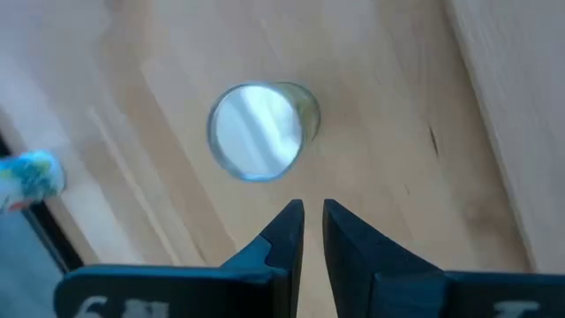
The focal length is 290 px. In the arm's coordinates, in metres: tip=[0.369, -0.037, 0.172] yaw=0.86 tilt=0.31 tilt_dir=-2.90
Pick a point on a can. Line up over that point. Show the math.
Can: pixel (263, 118)
Spot straight below the gripper: (341, 150)
Gap right in the image ≈ -0.045 m
Gap up in the image ≈ 0.034 m
Image right, in the arm's axes = (cos(yaw), sin(yaw)) = (cos(0.86), sin(0.86)) = (0.652, 0.758)
Image up, in the arm's axes = (-sin(yaw), cos(yaw)) = (-0.758, 0.652)
Move = gap right · image right + gap up · image up = -0.045 · (0.652, 0.758) + 0.034 · (-0.758, 0.652) = (-0.055, -0.012) m
New position = tip + move = (0.369, -0.037) + (-0.055, -0.012) = (0.314, -0.049) m
Length of the move = √((-0.055)² + (-0.012)²) = 0.056 m
Lined up to begin with (within 0.02 m)? 0.056 ≥ 0.02, so no
